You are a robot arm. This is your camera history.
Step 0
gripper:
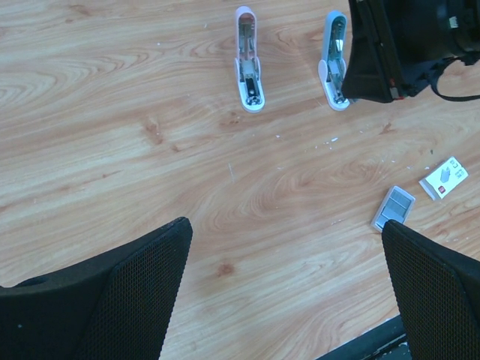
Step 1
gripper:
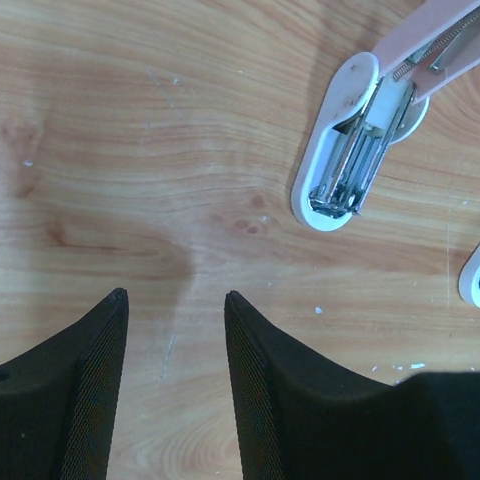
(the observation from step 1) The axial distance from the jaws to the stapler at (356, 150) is 5 cm.
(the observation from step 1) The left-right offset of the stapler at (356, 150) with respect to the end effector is 7 cm to the right.
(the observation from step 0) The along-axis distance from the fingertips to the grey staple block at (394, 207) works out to 14 cm.
